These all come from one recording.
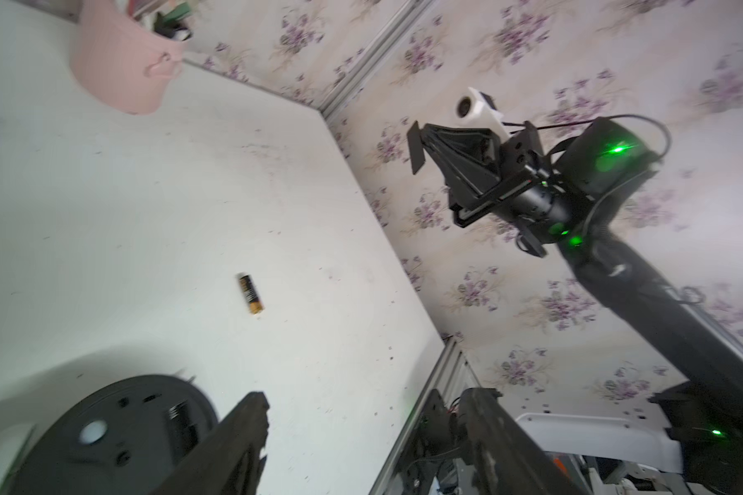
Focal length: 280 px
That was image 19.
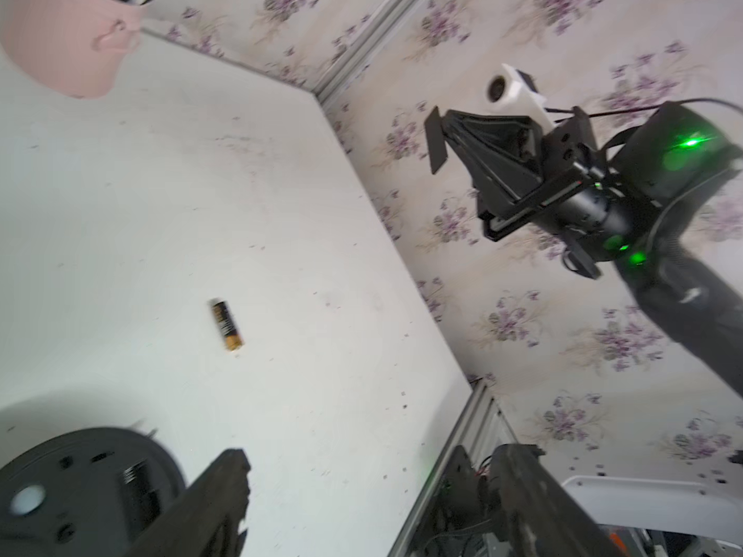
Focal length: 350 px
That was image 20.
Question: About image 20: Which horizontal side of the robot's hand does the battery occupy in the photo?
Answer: Left.

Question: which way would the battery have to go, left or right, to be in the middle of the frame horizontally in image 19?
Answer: Right.

